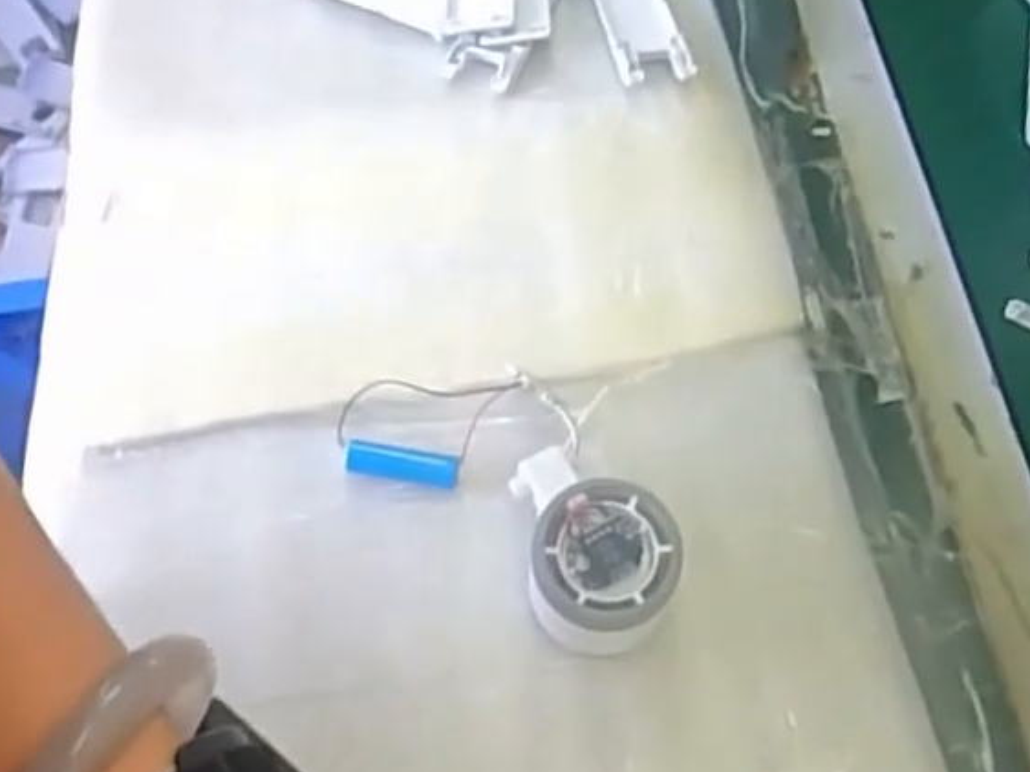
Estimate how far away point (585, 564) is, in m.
0.450
